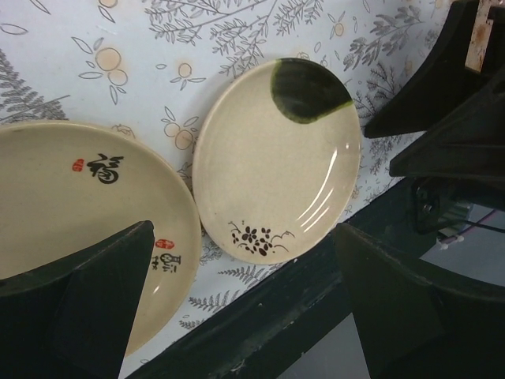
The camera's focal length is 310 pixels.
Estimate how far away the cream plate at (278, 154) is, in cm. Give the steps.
True size ≈ 14.9 cm
Opposite edges: (251, 262), (302, 60)
Size in pixels = √((302 − 251)² + (262 − 60)²) = 208 px
Distance from the camera = focal length × true size ÷ size in pixels = 310 × 14.9 ÷ 208 = 22.2 cm
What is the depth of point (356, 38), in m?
0.250
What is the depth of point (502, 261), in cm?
52.9
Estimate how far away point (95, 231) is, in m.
0.184
